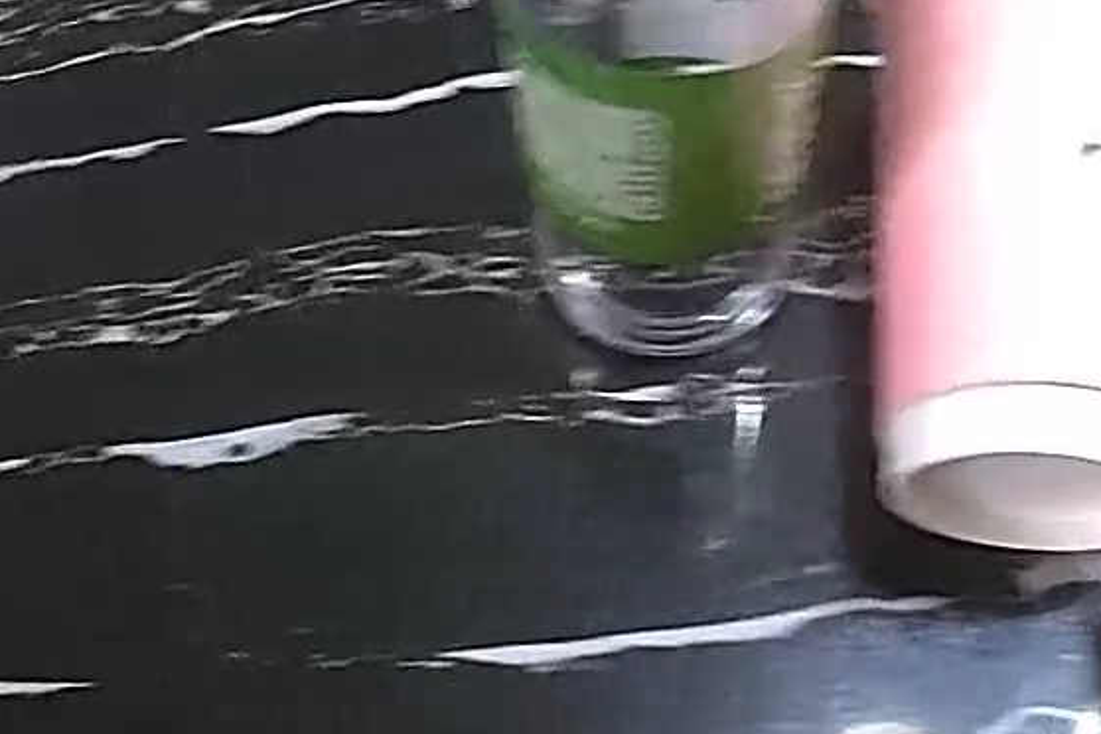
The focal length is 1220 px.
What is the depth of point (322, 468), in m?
0.27
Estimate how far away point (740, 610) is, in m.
0.25
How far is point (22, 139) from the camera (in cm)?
31.4
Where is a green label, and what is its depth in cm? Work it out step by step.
Position in the image: (671, 168)
Opposite edges: (522, 147), (806, 151)
Size in the image = √((806 - 522)² + (151 - 147)²) = 284 px
Real size ≈ 5.3 cm
Distance from the camera = focal length · real size / size in the image = 1220 · 5.3 / 284 = 22.8 cm
